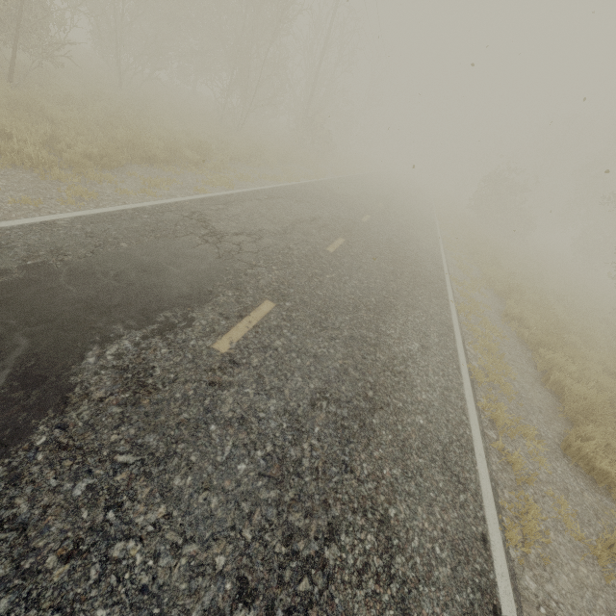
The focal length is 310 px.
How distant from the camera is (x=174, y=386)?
310cm

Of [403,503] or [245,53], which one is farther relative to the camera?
[245,53]

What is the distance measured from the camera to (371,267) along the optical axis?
8.22m

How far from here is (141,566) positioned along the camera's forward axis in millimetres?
1973

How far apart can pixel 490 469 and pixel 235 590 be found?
11.7 ft

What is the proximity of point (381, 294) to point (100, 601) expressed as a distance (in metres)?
6.34

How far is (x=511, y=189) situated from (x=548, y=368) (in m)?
25.3

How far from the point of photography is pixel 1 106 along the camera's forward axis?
808 centimetres

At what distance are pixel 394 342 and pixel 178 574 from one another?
4.42m

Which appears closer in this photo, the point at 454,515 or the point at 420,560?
the point at 420,560

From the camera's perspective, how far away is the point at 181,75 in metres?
22.8

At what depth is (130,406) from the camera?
109 inches

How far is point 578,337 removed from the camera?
31.8 feet

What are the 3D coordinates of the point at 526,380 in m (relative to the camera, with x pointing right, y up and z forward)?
(4.85, -1.62, 6.86)

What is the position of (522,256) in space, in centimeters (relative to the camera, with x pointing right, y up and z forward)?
(1451, 349, 2088)

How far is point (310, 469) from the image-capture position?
2.96m

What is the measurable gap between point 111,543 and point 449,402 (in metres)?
4.48

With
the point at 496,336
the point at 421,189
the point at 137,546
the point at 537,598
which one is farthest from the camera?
the point at 421,189

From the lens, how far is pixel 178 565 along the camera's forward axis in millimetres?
2045

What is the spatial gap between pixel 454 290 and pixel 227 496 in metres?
9.70

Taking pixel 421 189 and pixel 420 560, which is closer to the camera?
pixel 420 560

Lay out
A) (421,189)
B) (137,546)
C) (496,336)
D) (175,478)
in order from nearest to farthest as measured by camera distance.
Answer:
(137,546) → (175,478) → (496,336) → (421,189)

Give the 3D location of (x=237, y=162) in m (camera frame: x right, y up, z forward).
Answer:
(-3.08, 6.36, 13.43)
